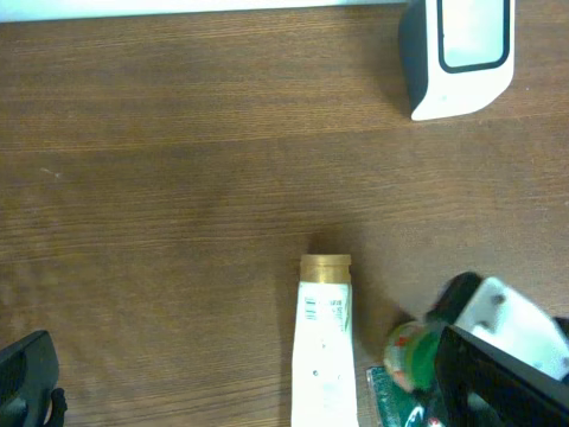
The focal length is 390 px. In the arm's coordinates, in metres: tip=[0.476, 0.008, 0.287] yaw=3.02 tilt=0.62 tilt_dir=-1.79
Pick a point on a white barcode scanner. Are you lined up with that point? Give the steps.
White barcode scanner: pixel (454, 31)
Going straight down, the gripper lands at: (227, 294)
Offset right in the image ≈ 0.207 m
Offset up in the image ≈ 0.245 m
Image right, in the arm's axes = (cos(yaw), sin(yaw)) = (cos(3.02), sin(3.02)) = (-0.993, 0.121)
Image up, in the arm's axes = (-sin(yaw), cos(yaw)) = (-0.121, -0.993)
Move = offset right × image right + offset up × image up = 0.207 × (-0.993, 0.121) + 0.245 × (-0.121, -0.993) = (-0.235, -0.218) m
New position = tip + move = (0.476, 0.008) + (-0.235, -0.218) = (0.241, -0.210) m
Distance to move = √((-0.235)² + (-0.218)²) = 0.321 m
Lined up (within 0.02 m)? 0.321 ≥ 0.02, so no
